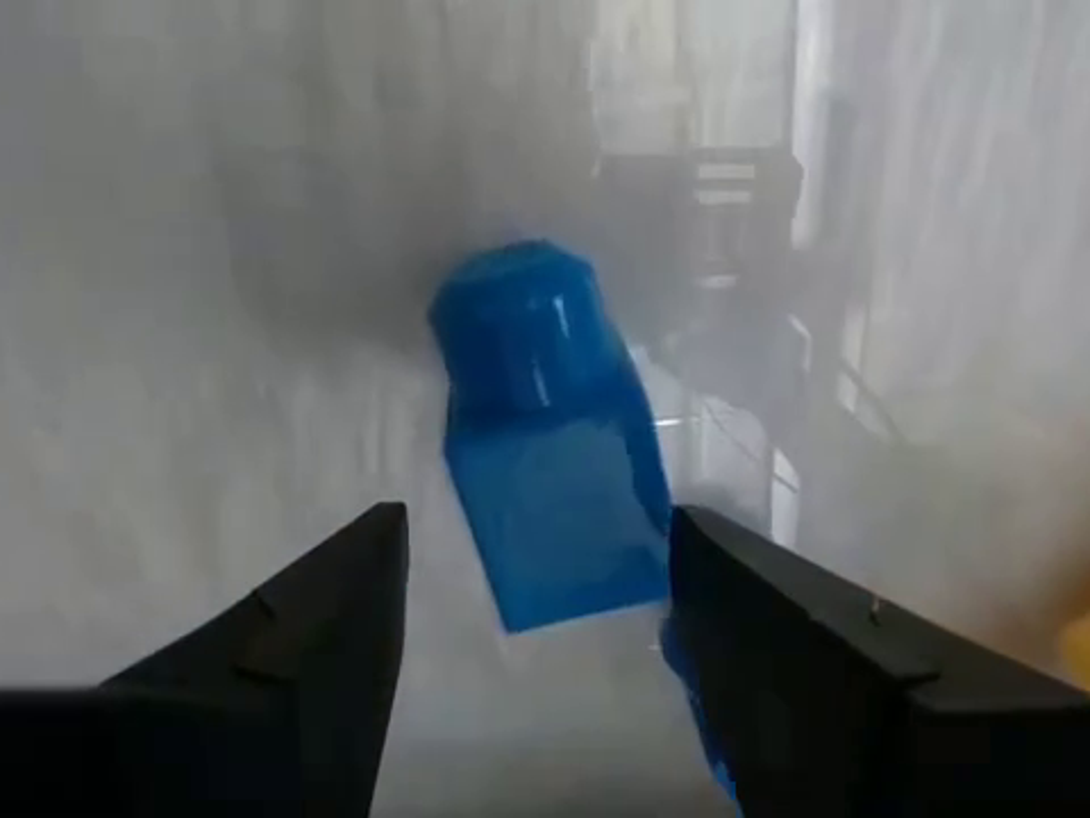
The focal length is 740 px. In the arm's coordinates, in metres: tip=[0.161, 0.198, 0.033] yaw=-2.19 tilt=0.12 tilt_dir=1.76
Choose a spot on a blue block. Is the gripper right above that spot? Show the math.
Blue block: pixel (537, 464)
Where the gripper would land: (549, 492)
Offset right in the image ~ -0.003 m
Offset up in the image ~ 0.005 m
Image right, in the arm's axes = (cos(yaw), sin(yaw)) = (cos(-2.19), sin(-2.19)) = (-0.580, -0.814)
Image up, in the arm's axes = (-sin(yaw), cos(yaw)) = (0.814, -0.580)
Move = offset right * image right + offset up * image up = -0.003 * (-0.580, -0.814) + 0.005 * (0.814, -0.580) = (0.006, 0.000) m
New position = tip + move = (0.161, 0.198) + (0.006, 0.000) = (0.167, 0.198) m
Length of the move = sqrt(0.006**2 + 0.000**2) = 0.006 m
Lined up (within 0.02 m)? 0.006 < 0.02, so yes
